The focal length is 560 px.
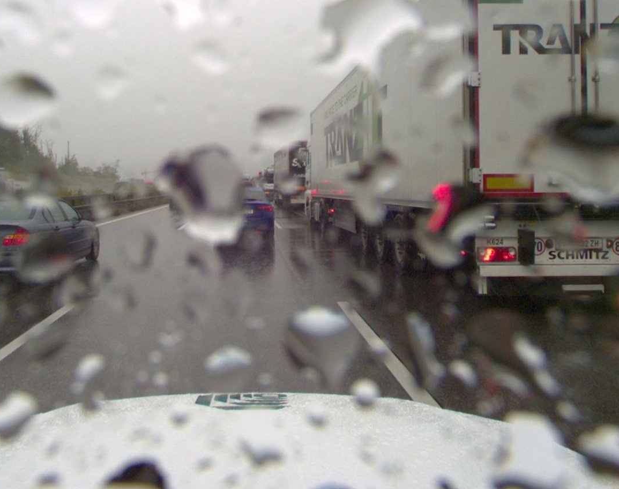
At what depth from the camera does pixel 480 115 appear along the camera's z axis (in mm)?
6249

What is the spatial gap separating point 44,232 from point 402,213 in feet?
16.2

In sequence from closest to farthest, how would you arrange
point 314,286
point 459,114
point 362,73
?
point 459,114
point 362,73
point 314,286

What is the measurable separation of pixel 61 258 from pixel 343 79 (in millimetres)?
7711

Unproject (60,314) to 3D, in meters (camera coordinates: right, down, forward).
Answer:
(-2.99, 0.83, 6.47)

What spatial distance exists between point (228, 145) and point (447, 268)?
952cm

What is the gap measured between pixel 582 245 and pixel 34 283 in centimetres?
691

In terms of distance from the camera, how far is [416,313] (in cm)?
658

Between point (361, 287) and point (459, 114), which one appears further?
point (361, 287)

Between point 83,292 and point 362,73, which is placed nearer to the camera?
point 83,292

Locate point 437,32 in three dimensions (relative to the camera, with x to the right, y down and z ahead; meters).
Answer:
(1.38, -2.32, 6.18)

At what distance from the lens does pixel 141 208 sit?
36230 mm

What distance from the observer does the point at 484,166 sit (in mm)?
6100

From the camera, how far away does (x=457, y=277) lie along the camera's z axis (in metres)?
6.45

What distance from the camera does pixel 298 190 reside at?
31.2 meters

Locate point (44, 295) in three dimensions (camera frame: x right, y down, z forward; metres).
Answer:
(-3.81, 0.72, 7.67)

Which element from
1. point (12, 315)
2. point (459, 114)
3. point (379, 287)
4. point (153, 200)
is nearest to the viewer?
point (459, 114)

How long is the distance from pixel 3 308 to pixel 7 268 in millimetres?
536

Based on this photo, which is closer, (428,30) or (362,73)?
(428,30)

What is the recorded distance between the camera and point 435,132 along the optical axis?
6357 mm

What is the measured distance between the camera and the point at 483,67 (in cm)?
623

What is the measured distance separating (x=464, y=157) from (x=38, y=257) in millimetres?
5903

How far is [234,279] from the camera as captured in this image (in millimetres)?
15001
